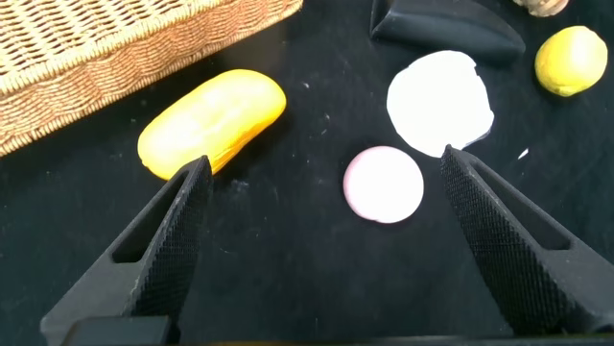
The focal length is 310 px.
range to the spot at pixel [512, 284] (mm): 86
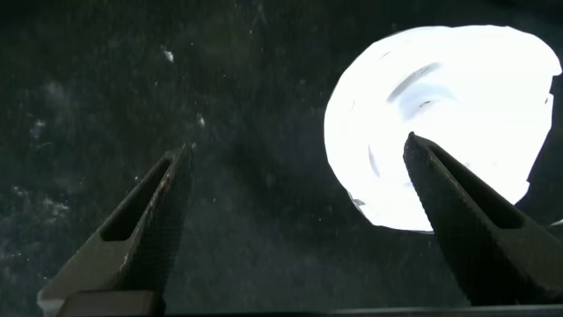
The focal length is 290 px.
range to the spot at pixel [303, 261] (mm): 189
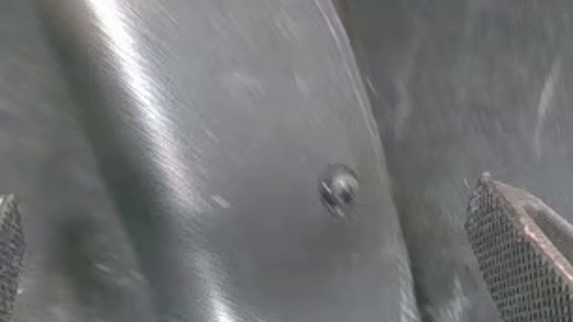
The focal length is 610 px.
range to the spot at pixel [446, 81] (mm): 176
